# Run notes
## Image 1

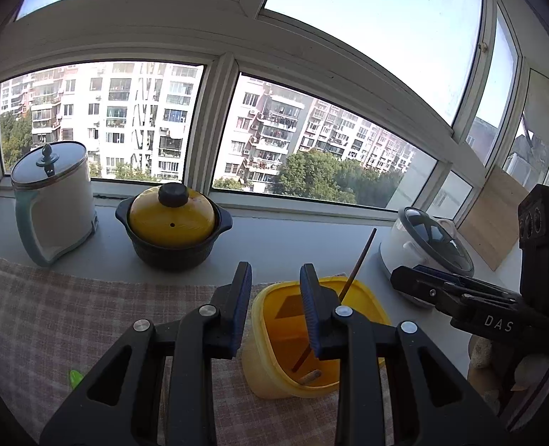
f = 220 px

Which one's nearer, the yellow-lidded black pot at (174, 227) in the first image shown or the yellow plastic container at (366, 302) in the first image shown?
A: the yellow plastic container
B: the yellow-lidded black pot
A
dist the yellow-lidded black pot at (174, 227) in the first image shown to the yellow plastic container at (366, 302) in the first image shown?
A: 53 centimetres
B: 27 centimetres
B
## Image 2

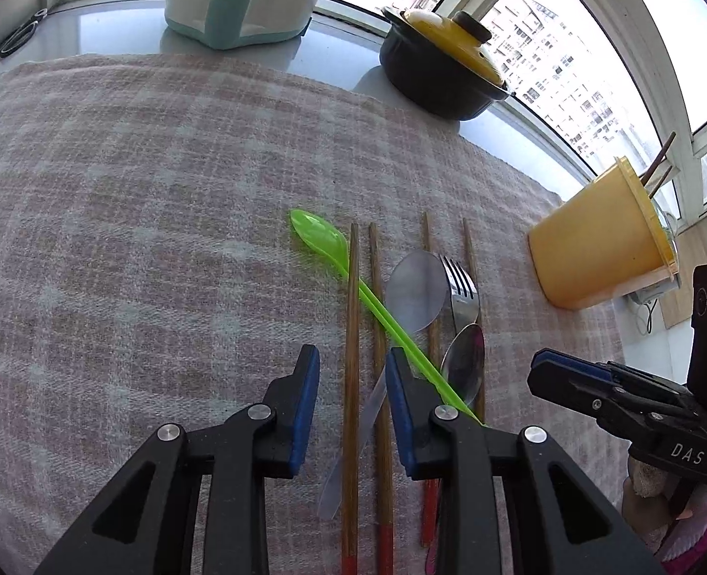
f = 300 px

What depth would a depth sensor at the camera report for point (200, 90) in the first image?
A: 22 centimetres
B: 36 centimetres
B
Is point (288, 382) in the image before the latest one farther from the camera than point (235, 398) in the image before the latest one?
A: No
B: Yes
A
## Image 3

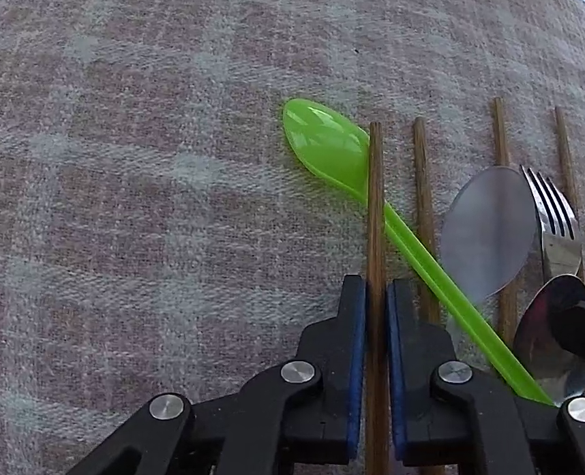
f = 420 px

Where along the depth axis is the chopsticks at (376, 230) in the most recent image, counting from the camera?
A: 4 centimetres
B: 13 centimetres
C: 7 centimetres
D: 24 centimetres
B
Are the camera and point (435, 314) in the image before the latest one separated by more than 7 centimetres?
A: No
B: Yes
B
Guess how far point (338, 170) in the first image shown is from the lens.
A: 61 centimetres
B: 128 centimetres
A
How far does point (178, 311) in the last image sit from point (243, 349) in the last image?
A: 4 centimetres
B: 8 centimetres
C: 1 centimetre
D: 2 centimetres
D
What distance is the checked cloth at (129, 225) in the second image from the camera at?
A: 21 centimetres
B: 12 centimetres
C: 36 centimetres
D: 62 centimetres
B
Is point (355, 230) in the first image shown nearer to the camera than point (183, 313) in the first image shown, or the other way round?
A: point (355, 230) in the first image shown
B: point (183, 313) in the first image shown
B
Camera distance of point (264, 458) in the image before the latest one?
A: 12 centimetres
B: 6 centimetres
B
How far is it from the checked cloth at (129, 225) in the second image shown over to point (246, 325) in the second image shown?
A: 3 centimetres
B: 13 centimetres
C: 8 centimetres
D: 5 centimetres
C
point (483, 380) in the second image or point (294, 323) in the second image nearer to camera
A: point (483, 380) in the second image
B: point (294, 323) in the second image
B
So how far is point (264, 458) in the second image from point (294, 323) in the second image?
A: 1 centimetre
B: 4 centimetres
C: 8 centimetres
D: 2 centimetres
C
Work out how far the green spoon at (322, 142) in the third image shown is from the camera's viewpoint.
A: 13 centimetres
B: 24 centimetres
A
